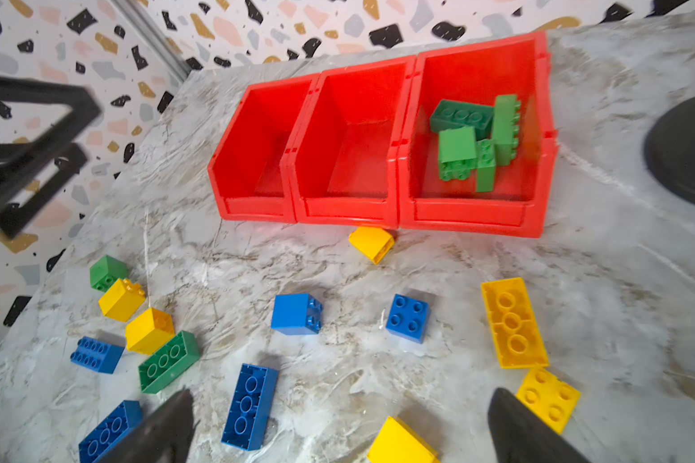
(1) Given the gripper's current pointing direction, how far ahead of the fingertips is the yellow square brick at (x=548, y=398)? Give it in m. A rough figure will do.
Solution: 0.08 meters from the fingertips.
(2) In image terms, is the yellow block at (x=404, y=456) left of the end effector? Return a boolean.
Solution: false
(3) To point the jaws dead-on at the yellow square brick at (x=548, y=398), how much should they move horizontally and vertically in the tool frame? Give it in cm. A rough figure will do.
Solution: In gripper coordinates, pointing the fingers straight at the yellow square brick at (x=548, y=398) calls for a shift of 15 centimeters to the right and 11 centimeters down.
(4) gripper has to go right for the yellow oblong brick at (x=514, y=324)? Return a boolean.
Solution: true
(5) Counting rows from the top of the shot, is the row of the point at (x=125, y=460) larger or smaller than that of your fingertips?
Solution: The row number is larger for the point at (x=125, y=460).
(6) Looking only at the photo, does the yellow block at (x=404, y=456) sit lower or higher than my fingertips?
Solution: In the photo, the yellow block at (x=404, y=456) appears lower than the fingertips.
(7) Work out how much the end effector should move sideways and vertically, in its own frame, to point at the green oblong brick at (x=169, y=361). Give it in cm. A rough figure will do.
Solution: To center the green oblong brick at (x=169, y=361) on the tool axis, the gripper moves 19 centimeters to the left and 18 centimeters down.
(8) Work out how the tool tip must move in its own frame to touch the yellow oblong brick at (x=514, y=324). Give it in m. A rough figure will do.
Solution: It's 0.14 meters to the right, 0.08 meters down and 0.11 meters forward.
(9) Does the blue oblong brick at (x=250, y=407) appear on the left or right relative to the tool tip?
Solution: The answer is left.
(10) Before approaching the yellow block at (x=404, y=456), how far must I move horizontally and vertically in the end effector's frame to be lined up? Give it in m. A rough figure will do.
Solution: The sideways and vertical offset from the gripper's axis to the yellow block at (x=404, y=456) is 0.05 meters to the right and 0.14 meters down.
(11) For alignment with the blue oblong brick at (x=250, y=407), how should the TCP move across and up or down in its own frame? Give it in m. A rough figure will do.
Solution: To center the blue oblong brick at (x=250, y=407) on the tool axis, the gripper moves 0.09 meters to the left and 0.18 meters down.
